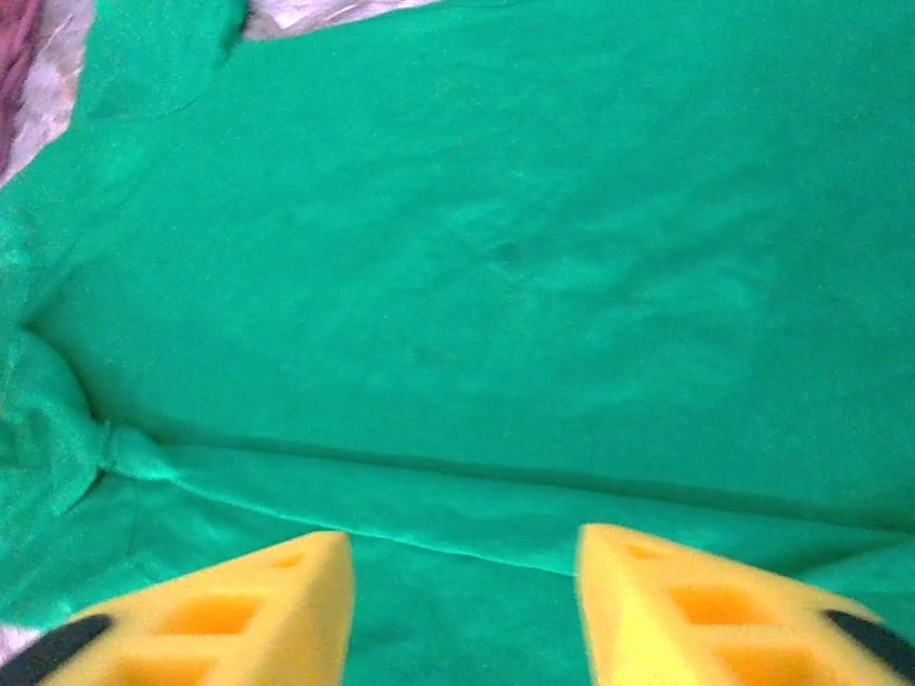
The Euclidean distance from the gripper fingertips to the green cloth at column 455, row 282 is 156 millimetres.
